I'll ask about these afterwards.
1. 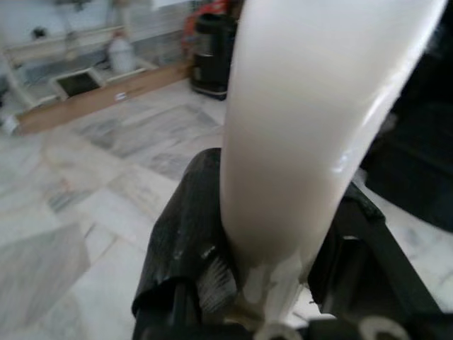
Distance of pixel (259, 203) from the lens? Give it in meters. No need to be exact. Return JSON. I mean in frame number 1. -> {"answer_m": 0.08}
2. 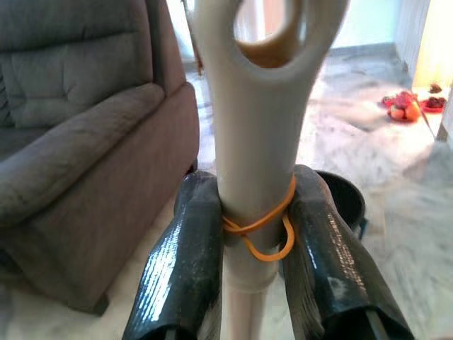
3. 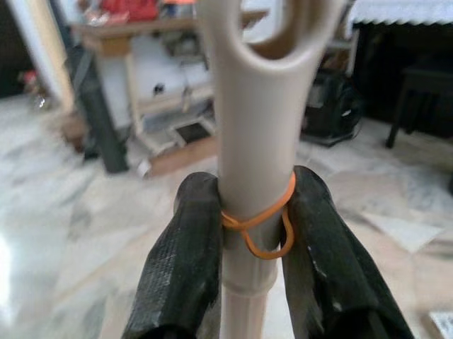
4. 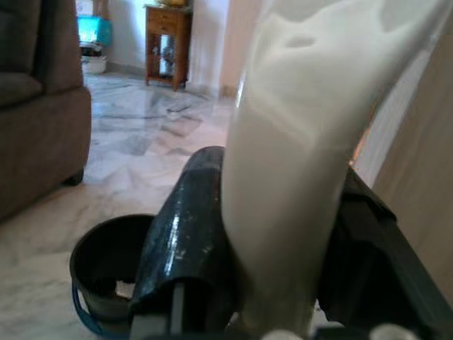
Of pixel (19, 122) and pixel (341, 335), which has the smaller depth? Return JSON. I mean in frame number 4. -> {"answer": "pixel (341, 335)"}
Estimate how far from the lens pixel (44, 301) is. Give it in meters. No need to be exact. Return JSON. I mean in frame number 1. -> {"answer_m": 0.81}
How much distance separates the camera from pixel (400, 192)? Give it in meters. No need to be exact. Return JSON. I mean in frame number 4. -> {"answer_m": 0.96}
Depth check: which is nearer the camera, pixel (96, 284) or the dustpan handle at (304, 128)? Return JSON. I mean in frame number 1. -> {"answer": "dustpan handle at (304, 128)"}
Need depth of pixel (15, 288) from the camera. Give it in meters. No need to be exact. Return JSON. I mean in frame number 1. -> {"answer_m": 0.83}
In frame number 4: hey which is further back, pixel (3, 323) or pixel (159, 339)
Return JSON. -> {"answer": "pixel (3, 323)"}
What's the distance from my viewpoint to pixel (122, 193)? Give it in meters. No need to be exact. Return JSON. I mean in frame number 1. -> {"answer_m": 1.10}
